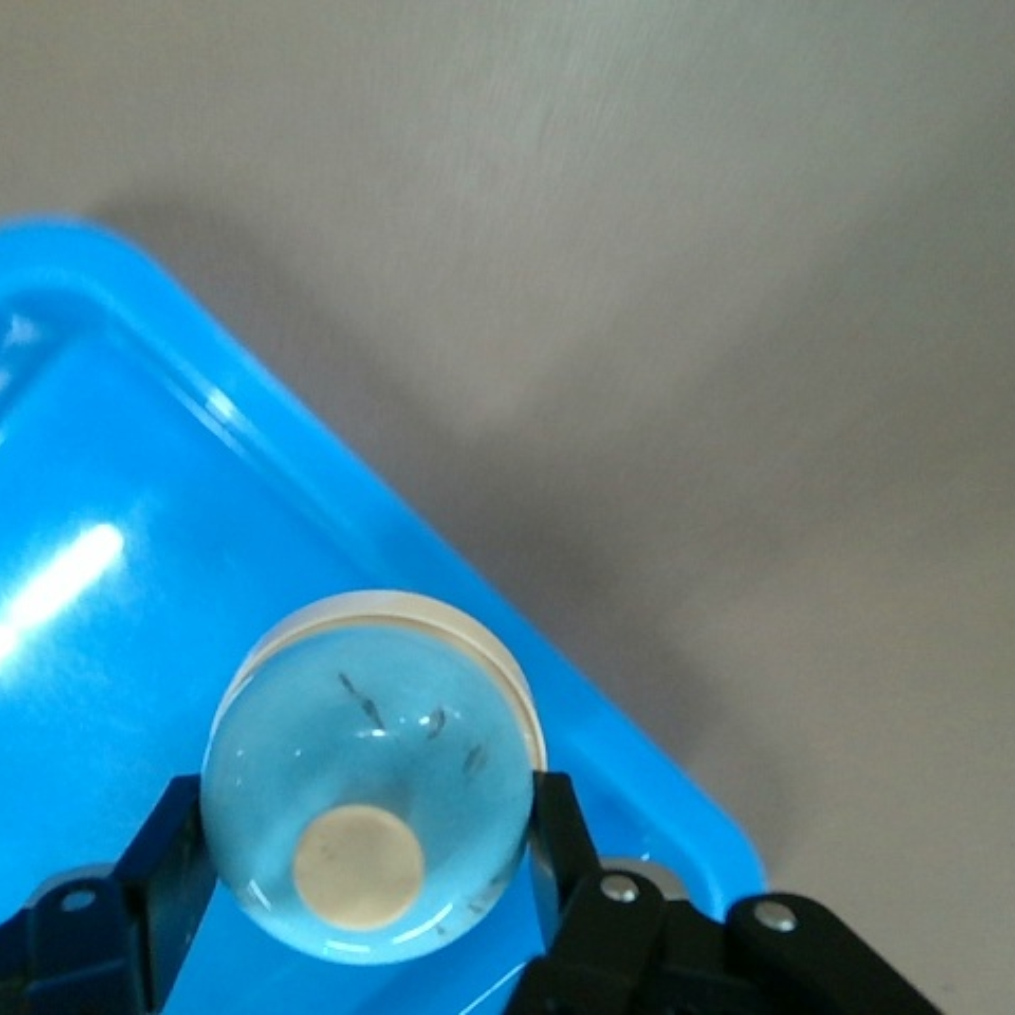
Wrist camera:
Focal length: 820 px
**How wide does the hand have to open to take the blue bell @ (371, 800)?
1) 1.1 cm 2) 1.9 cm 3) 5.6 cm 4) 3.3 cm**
3

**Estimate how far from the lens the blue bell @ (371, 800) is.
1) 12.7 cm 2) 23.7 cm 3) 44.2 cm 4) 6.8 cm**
1

